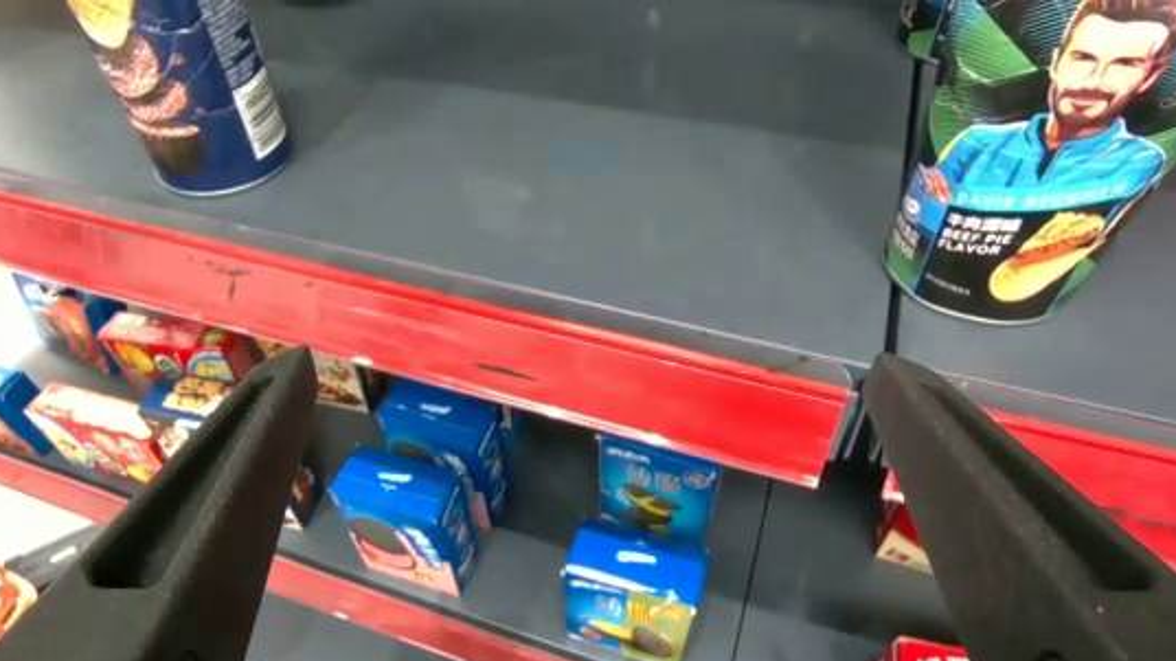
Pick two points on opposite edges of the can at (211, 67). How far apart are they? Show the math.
True size: about 6.2 cm
Edges: (126, 110), (258, 44)
Size in the image = sqrt((258 - 126)^2 + (110 - 44)^2) = 148 px
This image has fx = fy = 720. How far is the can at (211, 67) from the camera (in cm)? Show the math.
Distance from the camera = focal length * true size / size in the image = 720 * 6.2 / 148 = 30.2 cm
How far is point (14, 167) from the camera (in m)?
0.351
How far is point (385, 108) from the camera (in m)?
0.373
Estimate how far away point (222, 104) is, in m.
0.302
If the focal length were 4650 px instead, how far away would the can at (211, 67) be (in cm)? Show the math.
Distance from the camera = focal length * true size / size in the image = 4650 * 6.2 / 148 = 194.8 cm
